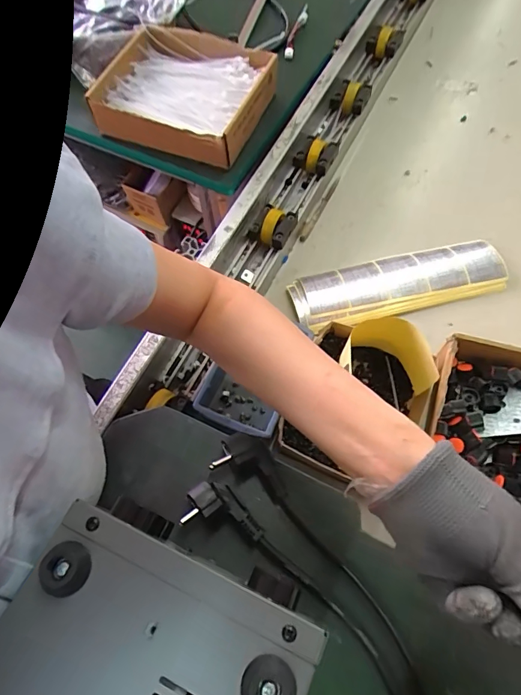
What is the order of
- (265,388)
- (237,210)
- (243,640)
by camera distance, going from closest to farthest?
(243,640)
(265,388)
(237,210)

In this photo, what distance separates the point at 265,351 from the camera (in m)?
0.331

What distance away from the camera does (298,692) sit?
20.2 cm

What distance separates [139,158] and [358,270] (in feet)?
1.160

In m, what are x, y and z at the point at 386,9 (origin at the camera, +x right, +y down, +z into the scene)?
(0.231, -0.619, 0.784)

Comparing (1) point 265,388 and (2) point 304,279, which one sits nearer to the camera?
(1) point 265,388

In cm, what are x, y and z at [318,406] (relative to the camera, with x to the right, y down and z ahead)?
(4.0, 4.1, 29.9)

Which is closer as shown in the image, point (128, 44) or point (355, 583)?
point (355, 583)

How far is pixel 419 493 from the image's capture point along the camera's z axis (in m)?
0.242

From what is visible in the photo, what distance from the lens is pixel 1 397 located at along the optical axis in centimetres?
22.7

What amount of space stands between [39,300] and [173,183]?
2.017 feet

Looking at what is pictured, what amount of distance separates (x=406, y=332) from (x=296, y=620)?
315 millimetres

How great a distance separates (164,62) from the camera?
0.637 metres

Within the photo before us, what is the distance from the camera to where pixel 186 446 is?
16.60 inches

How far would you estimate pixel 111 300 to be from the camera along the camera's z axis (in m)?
0.279

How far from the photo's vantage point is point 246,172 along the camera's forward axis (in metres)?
0.590

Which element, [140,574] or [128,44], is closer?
[140,574]

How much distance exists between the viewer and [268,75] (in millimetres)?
585

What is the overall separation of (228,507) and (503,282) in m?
0.474

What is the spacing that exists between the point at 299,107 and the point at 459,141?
36.4 cm

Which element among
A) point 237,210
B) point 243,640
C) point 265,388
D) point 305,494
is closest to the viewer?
point 243,640

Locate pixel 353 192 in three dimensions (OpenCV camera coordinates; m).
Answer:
(0.144, -0.239, 0.663)

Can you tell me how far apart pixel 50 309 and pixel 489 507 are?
0.266 m
